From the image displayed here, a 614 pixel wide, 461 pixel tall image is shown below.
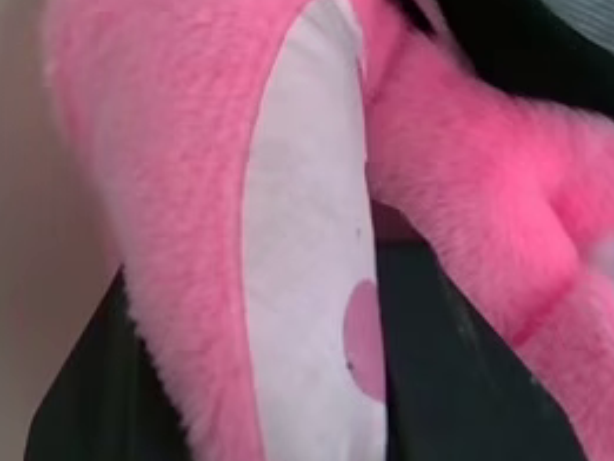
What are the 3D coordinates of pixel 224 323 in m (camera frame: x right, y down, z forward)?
(-0.005, 0.006, 0.060)

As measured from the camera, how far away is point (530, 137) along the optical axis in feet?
0.341

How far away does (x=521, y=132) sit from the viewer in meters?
0.103

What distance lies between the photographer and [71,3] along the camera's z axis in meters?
0.079

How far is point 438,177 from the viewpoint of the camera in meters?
0.099

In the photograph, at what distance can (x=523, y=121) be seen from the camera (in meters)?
0.104

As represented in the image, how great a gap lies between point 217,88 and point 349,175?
0.012 m

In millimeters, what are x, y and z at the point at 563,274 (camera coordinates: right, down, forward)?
(25, 4, 98)

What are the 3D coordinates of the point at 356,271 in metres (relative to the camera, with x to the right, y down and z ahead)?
(0.003, 0.003, 0.066)

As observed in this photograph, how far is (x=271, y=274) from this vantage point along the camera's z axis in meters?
0.061

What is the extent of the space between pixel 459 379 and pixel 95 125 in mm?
33

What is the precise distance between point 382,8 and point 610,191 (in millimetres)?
33

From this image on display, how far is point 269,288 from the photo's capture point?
6.1 centimetres

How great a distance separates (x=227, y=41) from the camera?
66mm

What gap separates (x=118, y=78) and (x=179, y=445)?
2.7cm

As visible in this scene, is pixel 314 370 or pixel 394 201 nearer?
pixel 314 370

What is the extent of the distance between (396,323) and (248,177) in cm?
1.5

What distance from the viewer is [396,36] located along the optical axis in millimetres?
106

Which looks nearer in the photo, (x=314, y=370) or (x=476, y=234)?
(x=314, y=370)

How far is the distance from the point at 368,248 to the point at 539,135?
4.3 centimetres

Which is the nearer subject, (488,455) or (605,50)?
(488,455)
